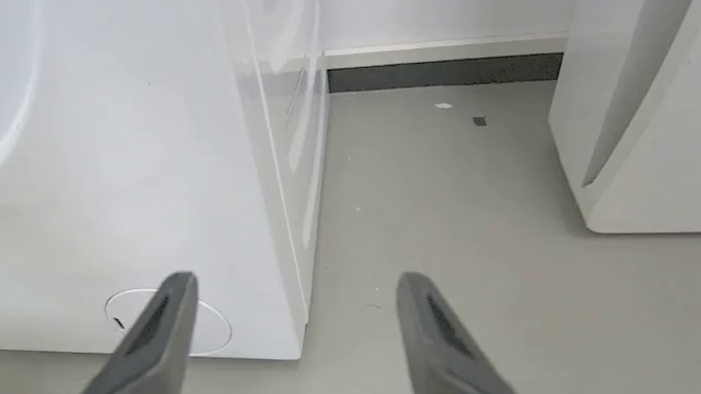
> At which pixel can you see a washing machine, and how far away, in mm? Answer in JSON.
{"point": [95, 151], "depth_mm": 294}
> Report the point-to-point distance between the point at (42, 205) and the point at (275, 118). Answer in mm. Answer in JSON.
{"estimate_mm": 171}
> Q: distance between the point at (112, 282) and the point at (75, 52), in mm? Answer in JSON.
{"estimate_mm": 203}
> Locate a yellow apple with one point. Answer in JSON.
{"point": null}
